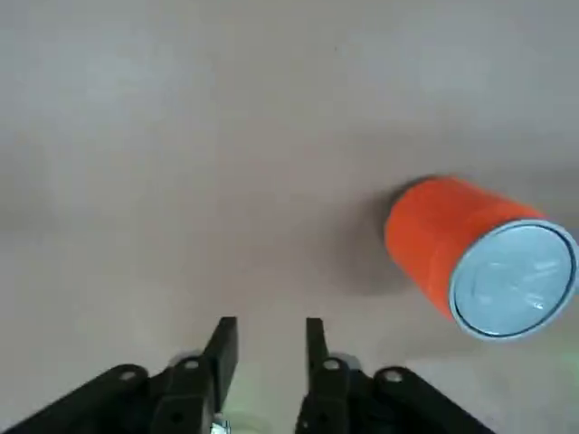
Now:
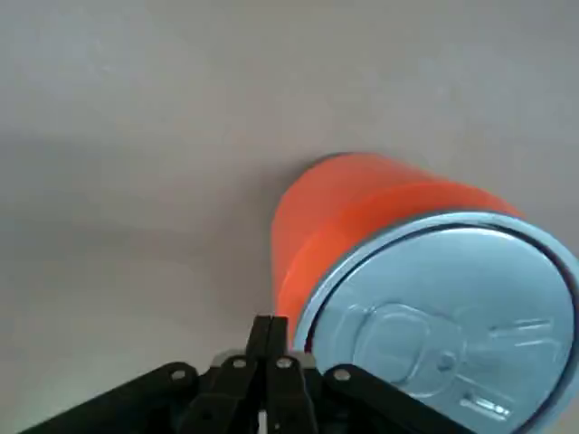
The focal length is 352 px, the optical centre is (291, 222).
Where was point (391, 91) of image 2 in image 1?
[448, 135]
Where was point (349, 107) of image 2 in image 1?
[423, 149]
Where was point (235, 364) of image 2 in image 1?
on the gripper
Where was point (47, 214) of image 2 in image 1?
[247, 242]
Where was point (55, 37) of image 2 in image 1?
[250, 139]
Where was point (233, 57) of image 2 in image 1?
[353, 132]
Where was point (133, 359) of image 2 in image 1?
[301, 322]
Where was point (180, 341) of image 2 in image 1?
[329, 307]
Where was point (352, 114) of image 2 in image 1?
[425, 152]
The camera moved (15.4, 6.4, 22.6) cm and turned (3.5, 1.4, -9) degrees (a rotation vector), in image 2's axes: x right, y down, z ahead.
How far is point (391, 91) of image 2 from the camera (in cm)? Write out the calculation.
Match in image 1: (448, 135)
Lens distortion: small
Corrected for the turn = (448, 135) rotated by (-3.5, -1.4, 9) degrees = (446, 182)
Disparity in y = 182 − 91 = 91 px
Pixels from centre = 182 − 222 = -40 px
Depth = (focal length × move down − pixels from centre × move ahead) ÷ disparity = (352 × 6.4 − (-40) × 22.6) ÷ 91 = (2252.8 − (-904)) ÷ 91 = 3156.8 ÷ 91 = 34.7 cm
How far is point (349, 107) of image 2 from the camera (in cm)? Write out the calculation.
Match in image 1: (423, 149)
Lens distortion: small
Corrected for the turn = (423, 149) rotated by (-3.5, -1.4, 9) degrees = (420, 192)
Disparity in y = 192 − 107 = 85 px
Pixels from centre = 192 − 222 = -30 px
Depth = (focal length × move down − pixels from centre × move ahead) ÷ disparity = (352 × 6.4 − (-30) × 22.6) ÷ 85 = (2252.8 − (-678)) ÷ 85 = 2930.8 ÷ 85 = 34.5 cm
